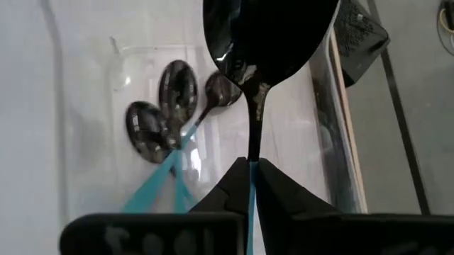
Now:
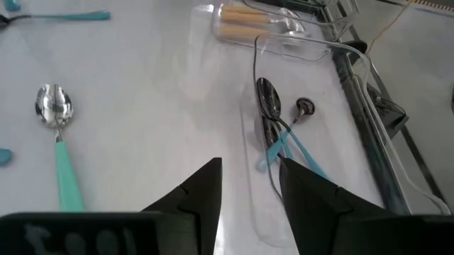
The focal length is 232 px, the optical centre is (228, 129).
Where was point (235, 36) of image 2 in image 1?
out of view
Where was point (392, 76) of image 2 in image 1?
out of view
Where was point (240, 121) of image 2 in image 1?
[107, 104]
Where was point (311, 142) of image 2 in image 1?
[238, 129]
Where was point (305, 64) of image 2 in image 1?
out of view
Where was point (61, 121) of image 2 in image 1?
out of view
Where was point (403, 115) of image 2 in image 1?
[385, 38]
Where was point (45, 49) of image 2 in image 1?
out of view
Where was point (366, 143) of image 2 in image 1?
[327, 118]
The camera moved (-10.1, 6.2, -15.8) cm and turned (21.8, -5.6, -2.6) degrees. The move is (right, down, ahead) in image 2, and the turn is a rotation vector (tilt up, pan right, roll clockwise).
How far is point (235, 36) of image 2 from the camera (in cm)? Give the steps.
In image 1: out of view, so can't triangulate
Depth by eye ≈ 47.2 cm
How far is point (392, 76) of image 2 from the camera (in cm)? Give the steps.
In image 1: out of view, so can't triangulate
Depth by eye ≈ 191.4 cm
